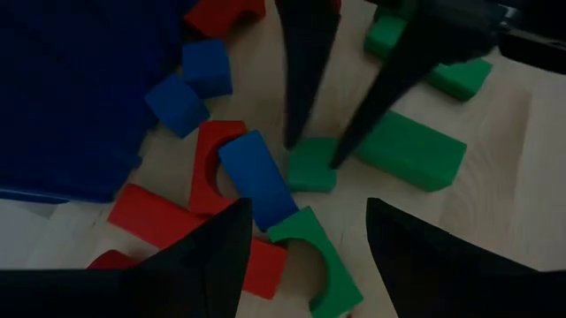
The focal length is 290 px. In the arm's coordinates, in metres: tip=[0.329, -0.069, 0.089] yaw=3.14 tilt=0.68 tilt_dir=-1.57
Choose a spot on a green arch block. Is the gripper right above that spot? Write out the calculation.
Green arch block: at (334, 270)
Going straight down, the gripper lands at: (303, 228)
Error right in the image ≈ 0.017 m
Error up in the image ≈ -0.023 m
Image right, in the arm's axes = (cos(yaw), sin(yaw)) = (cos(3.14), sin(3.14)) = (-1.000, 0.002)
Image up, in the arm's axes = (-sin(yaw), cos(yaw)) = (-0.002, -1.000)
Move = error right * image right + error up * image up = 0.017 * (-1.000, 0.002) + (-0.023) * (-0.002, -1.000) = (-0.017, 0.023) m
New position = tip + move = (0.329, -0.069) + (-0.017, 0.023) = (0.312, -0.046) m
Length of the move = sqrt((-0.017)^2 + 0.023^2) = 0.029 m
Lined up (within 0.02 m)? 0.029 >= 0.02, so no
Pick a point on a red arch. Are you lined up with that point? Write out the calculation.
Red arch: at (208, 159)
Going straight down, the gripper lands at: (303, 228)
Error right in the image ≈ -0.060 m
Error up in the image ≈ 0.044 m
Image right, in the arm's axes = (cos(yaw), sin(yaw)) = (cos(3.14), sin(3.14)) = (-1.000, 0.002)
Image up, in the arm's axes = (-sin(yaw), cos(yaw)) = (-0.002, -1.000)
Move = error right * image right + error up * image up = -0.060 * (-1.000, 0.002) + 0.044 * (-0.002, -1.000) = (0.060, -0.044) m
New position = tip + move = (0.329, -0.069) + (0.060, -0.044) = (0.389, -0.113) m
Length of the move = sqrt(0.060^2 + (-0.044)^2) = 0.074 m
Lined up (within 0.02 m)? 0.074 >= 0.02, so no
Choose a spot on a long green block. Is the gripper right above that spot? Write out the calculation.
Long green block: at (411, 151)
Going straight down, the gripper lands at: (303, 228)
Error right in the image ≈ 0.068 m
Error up in the image ≈ 0.046 m
Image right, in the arm's axes = (cos(yaw), sin(yaw)) = (cos(3.14), sin(3.14)) = (-1.000, 0.002)
Image up, in the arm's axes = (-sin(yaw), cos(yaw)) = (-0.002, -1.000)
Move = error right * image right + error up * image up = 0.068 * (-1.000, 0.002) + 0.046 * (-0.002, -1.000) = (-0.068, -0.046) m
New position = tip + move = (0.329, -0.069) + (-0.068, -0.046) = (0.261, -0.115) m
Length of the move = sqrt((-0.068)^2 + (-0.046)^2) = 0.082 m
Lined up (within 0.02 m)? 0.082 >= 0.02, so no
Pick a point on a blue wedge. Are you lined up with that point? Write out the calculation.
Blue wedge: at (256, 177)
Going straight down, the gripper lands at: (303, 228)
Error right in the image ≈ -0.029 m
Error up in the image ≈ 0.034 m
Image right, in the arm's axes = (cos(yaw), sin(yaw)) = (cos(3.14), sin(3.14)) = (-1.000, 0.002)
Image up, in the arm's axes = (-sin(yaw), cos(yaw)) = (-0.002, -1.000)
Move = error right * image right + error up * image up = -0.029 * (-1.000, 0.002) + 0.034 * (-0.002, -1.000) = (0.029, -0.034) m
New position = tip + move = (0.329, -0.069) + (0.029, -0.034) = (0.358, -0.103) m
Length of the move = sqrt(0.029^2 + (-0.034)^2) = 0.045 m
Lined up (within 0.02 m)? 0.045 >= 0.02, so no
